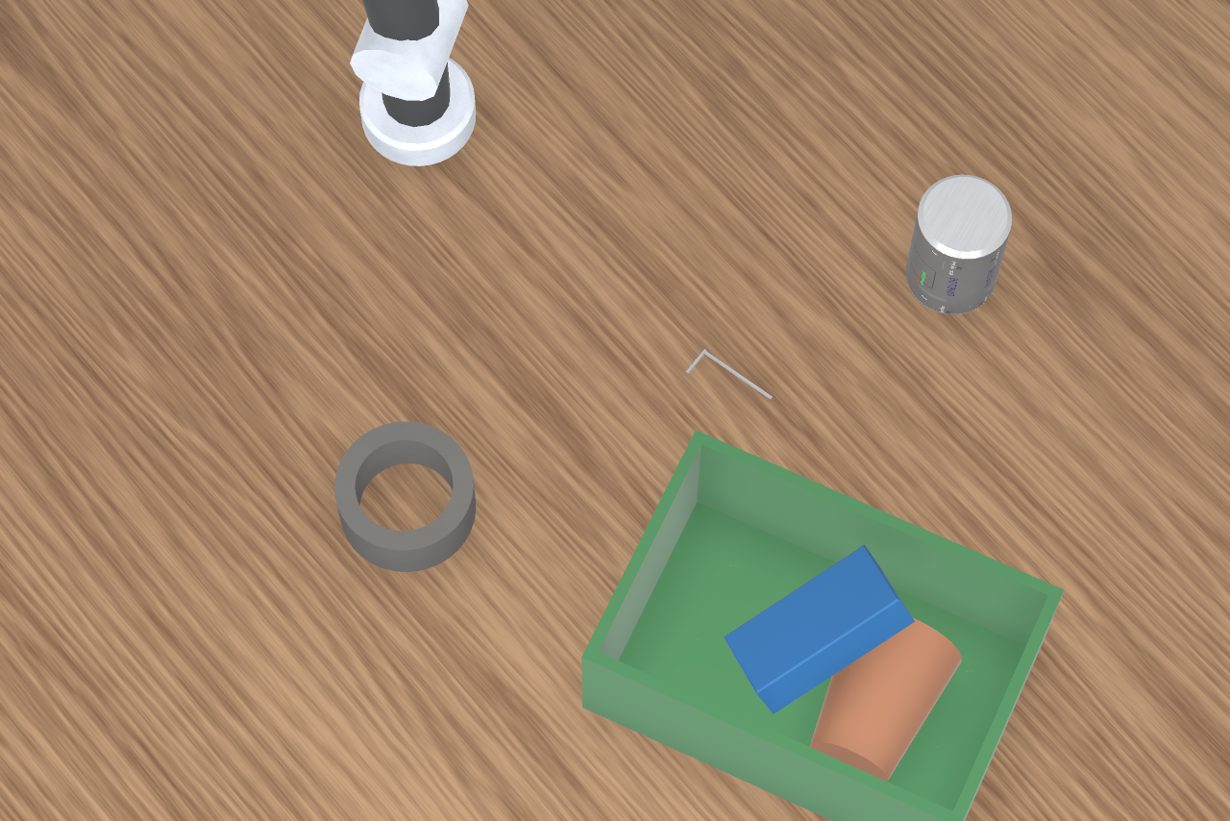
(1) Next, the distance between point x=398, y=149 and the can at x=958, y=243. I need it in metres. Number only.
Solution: 0.47
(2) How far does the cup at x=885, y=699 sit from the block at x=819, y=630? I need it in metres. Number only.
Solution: 0.07
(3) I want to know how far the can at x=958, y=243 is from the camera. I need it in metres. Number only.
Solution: 2.37
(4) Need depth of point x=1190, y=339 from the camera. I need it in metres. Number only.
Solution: 2.46
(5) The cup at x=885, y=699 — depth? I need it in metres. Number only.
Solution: 2.25
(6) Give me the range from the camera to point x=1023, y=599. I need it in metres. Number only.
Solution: 2.27
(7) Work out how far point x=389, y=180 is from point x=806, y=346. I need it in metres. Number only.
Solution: 0.37
